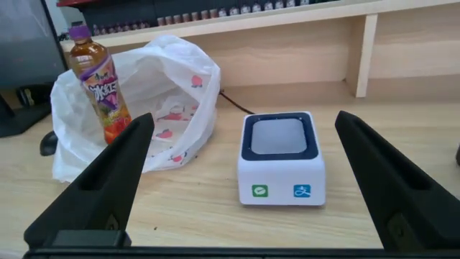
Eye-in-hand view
Which object, the scanner located at 282,159 or the bottle located at 100,83, has more distance to the camera?
Options: the scanner | the bottle
Answer: the bottle
What's the scanner located at 282,159's width?
Options: 9.1 cm | 16.7 cm
Answer: 9.1 cm
